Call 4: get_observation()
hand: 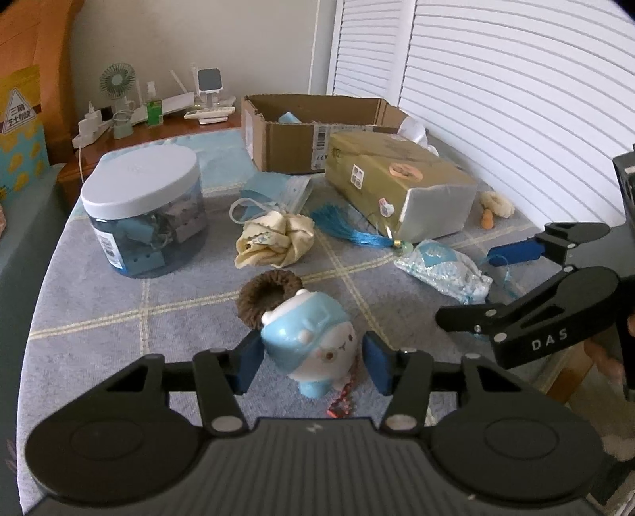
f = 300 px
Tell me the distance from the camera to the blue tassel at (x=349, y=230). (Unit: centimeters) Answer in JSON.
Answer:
{"result_cm": 25.4}
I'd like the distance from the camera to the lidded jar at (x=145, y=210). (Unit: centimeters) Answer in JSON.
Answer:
{"result_cm": 16.7}
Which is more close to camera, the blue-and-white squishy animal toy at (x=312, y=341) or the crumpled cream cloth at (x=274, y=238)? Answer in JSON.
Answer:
{"result": "blue-and-white squishy animal toy"}
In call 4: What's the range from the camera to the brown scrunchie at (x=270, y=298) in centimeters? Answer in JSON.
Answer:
{"result_cm": 18.9}
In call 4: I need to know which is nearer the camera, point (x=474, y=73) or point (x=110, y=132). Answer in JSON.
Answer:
{"result": "point (x=474, y=73)"}
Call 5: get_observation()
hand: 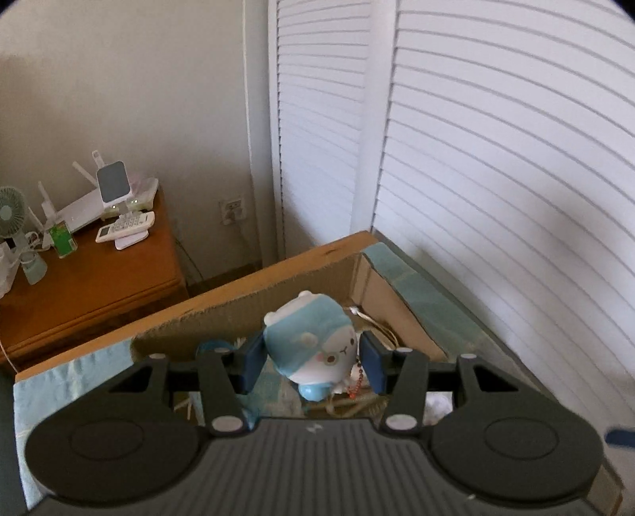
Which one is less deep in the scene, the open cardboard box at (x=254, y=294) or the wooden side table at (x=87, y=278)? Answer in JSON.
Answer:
{"result": "open cardboard box"}
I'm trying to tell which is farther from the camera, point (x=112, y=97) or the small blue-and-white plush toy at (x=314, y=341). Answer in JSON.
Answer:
{"result": "point (x=112, y=97)"}
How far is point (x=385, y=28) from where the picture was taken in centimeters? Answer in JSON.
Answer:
{"result_cm": 26.6}
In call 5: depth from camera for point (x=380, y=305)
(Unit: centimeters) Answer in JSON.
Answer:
{"result_cm": 27.8}
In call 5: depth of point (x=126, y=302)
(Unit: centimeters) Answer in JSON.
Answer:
{"result_cm": 40.1}
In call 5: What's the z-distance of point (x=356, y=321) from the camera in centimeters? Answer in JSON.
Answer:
{"result_cm": 29.9}
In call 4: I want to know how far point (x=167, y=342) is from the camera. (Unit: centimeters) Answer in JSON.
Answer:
{"result_cm": 16.5}
